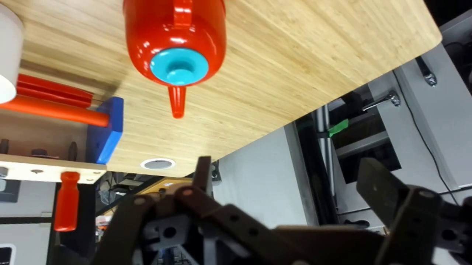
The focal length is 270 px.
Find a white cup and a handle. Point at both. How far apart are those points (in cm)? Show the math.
White cup: pixel (12, 28), depth ≈ 27.7 cm
Handle: pixel (68, 193), depth ≈ 38.2 cm
Difference across the image ≈ 19.2 cm
Depth difference = 38.2 − 27.7 = 10.5 cm
Total distance = √(difference across the image² + depth difference²) = √(19.2² + 10.5²) = 21.9 cm
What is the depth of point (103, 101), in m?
0.45
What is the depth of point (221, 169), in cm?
136.6
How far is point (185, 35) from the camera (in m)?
0.24
